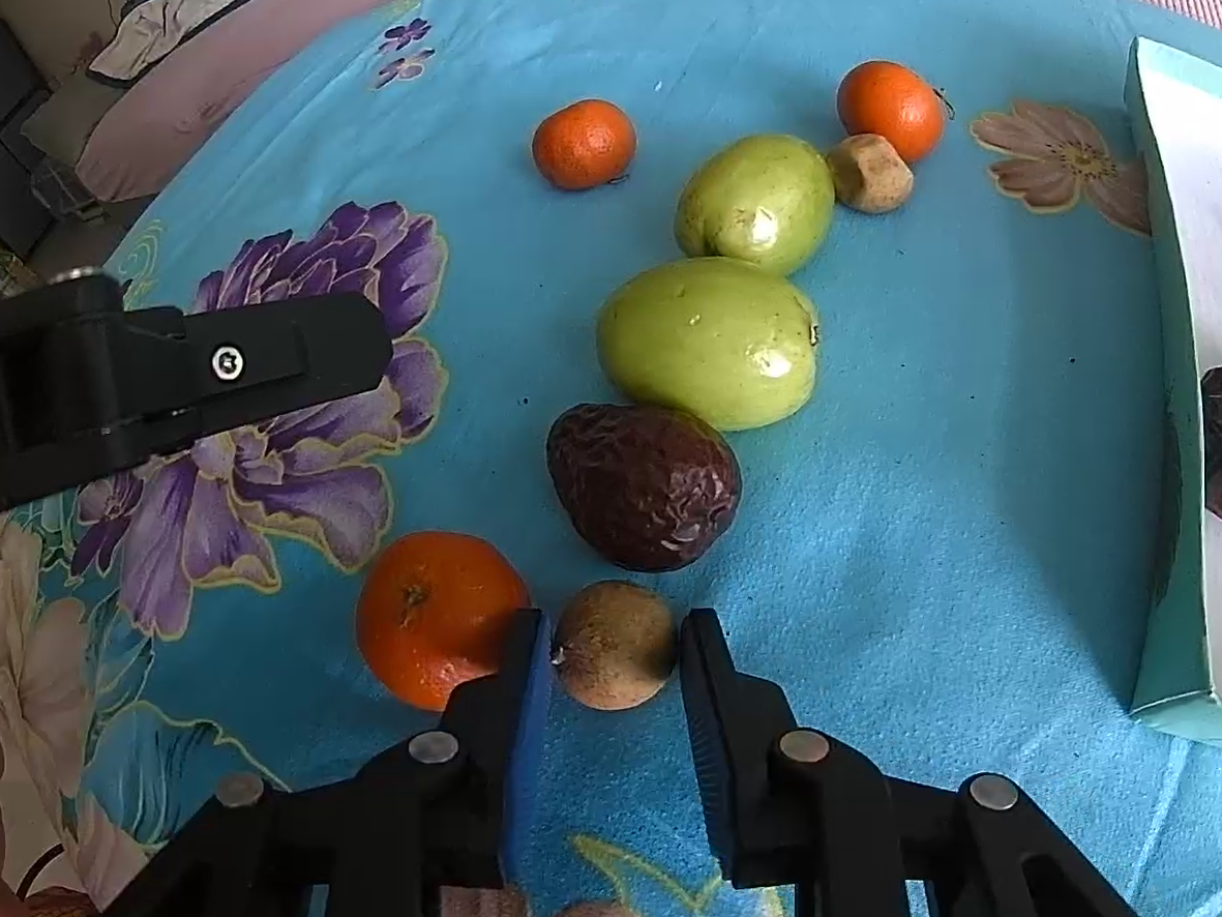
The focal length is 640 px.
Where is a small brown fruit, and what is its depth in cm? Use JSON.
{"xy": [618, 657], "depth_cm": 11.5}
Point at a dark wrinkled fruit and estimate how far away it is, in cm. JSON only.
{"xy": [644, 486], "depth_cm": 11.9}
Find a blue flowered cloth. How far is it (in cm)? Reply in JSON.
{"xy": [923, 479], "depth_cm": 12.5}
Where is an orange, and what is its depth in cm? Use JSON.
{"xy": [437, 619], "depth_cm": 11.7}
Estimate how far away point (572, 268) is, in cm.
18.4
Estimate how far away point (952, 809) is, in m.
0.067
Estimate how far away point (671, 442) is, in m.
0.123
